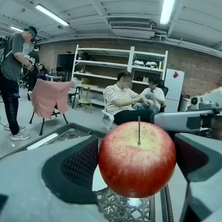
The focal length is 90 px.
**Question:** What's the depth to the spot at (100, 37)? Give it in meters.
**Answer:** That's 3.04 meters.

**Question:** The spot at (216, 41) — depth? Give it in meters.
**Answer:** I'd estimate 1.23 meters.

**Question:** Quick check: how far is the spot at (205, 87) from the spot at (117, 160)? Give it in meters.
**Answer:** It comes to 4.04 meters.

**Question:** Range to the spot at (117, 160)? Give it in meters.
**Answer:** That's 0.11 meters.

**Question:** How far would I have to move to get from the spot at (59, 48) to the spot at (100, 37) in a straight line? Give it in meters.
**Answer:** It comes to 2.54 meters.

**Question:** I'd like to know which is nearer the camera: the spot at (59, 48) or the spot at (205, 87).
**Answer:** It looks like the spot at (205, 87) is nearer.

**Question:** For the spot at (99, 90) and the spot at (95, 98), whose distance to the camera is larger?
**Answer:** Looks like the spot at (95, 98).

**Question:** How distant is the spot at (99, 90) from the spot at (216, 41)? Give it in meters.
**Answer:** ~4.61 meters

